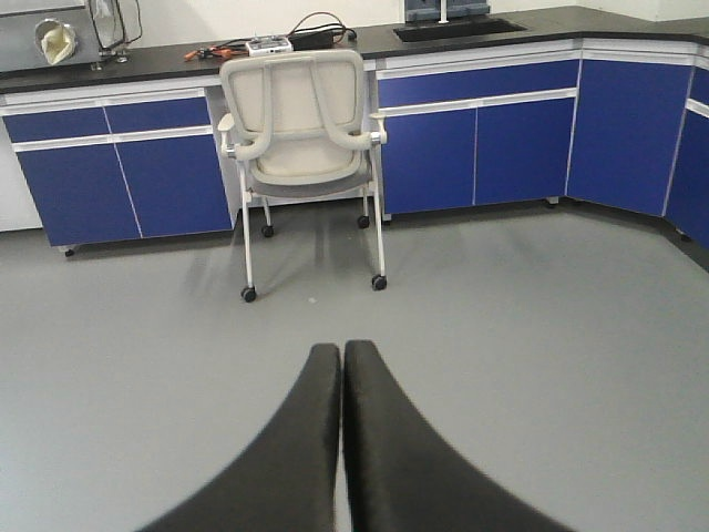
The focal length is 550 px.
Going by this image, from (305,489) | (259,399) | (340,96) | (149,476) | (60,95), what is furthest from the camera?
(60,95)

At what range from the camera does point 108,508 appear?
4.142 ft

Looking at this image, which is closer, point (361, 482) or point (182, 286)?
point (361, 482)

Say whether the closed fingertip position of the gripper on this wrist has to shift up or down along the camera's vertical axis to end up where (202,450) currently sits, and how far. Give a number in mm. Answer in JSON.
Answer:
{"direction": "down", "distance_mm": 500}

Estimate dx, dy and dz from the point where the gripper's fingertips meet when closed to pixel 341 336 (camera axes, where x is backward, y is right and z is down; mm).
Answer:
(-1600, 3, 269)

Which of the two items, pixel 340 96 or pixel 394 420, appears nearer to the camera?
pixel 394 420

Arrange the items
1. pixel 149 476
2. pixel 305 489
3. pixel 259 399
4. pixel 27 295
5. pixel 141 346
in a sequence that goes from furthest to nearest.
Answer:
pixel 27 295 > pixel 141 346 > pixel 259 399 > pixel 149 476 > pixel 305 489

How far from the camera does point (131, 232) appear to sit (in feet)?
7.438

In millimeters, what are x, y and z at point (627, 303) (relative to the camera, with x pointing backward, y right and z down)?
(-1747, 911, 196)

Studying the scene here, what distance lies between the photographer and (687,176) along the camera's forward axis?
6.240 ft

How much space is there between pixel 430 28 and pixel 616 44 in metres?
0.759

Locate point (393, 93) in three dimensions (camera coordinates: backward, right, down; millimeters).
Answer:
(-2062, 200, -557)

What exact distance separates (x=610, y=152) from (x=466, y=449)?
1372 mm

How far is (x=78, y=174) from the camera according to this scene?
2.133m

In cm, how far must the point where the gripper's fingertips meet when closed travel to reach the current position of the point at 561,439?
137.7

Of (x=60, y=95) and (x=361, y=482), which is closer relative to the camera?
(x=361, y=482)

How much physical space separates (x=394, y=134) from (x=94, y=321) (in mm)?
1295

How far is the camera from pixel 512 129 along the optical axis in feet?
7.079

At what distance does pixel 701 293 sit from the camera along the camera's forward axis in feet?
5.776

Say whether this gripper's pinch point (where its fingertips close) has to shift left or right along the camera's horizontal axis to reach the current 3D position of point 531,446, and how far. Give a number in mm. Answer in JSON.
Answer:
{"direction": "right", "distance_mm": 451}

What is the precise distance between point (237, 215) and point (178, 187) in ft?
1.202

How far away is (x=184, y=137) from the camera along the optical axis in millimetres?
2088

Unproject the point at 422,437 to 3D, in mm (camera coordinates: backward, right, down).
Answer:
(-80, 12, 29)

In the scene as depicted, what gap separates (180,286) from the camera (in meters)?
2.072

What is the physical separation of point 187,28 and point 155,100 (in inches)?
27.68

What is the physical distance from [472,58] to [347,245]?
0.857 m

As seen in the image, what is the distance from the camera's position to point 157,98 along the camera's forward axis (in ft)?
6.602
